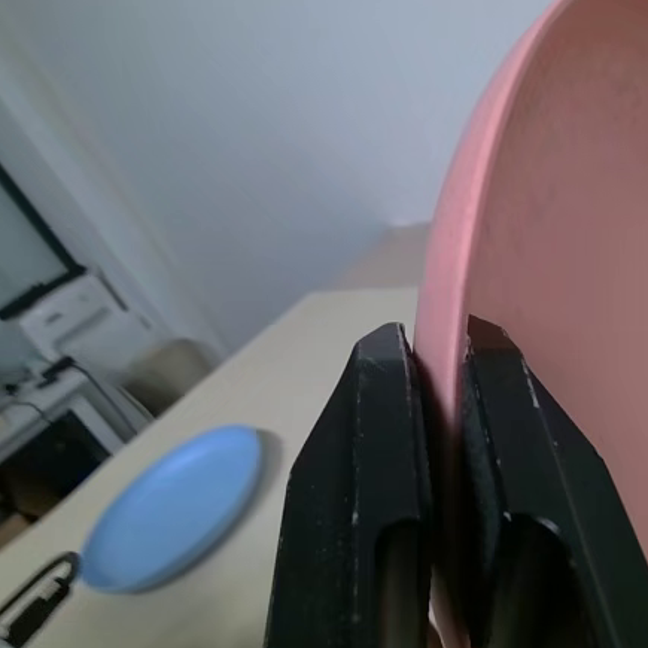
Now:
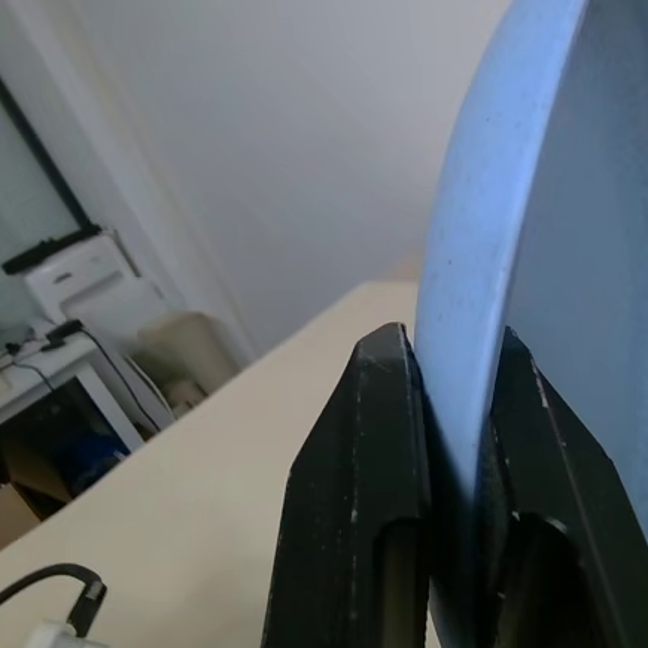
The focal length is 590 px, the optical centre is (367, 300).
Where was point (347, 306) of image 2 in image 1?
[294, 319]
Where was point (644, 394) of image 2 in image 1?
hidden
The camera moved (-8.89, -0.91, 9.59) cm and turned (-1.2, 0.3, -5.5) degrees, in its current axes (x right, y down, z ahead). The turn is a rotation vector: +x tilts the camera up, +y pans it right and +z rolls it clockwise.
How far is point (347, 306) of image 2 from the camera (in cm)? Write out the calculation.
Same point in image 1: (294, 319)
Lens distortion: small
Corrected for the turn = (294, 319) rotated by (1.2, -0.3, 5.5) degrees = (290, 299)
Shift in x = 290 − 347 = -57 px
Pixels from centre = 290 − 367 = -77 px
Depth = (focal length × move right − pixels from centre × move ahead) / shift = (590 × (-8.89) − (-77) × 9.59) / (-57) = (-5245.1 − (-738.43)) / (-57) = -4506.67 / (-57) = 79.1 cm
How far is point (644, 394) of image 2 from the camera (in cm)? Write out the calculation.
Same point in image 1: hidden, so can't triangulate
Estimated depth ≈ 19.0 cm
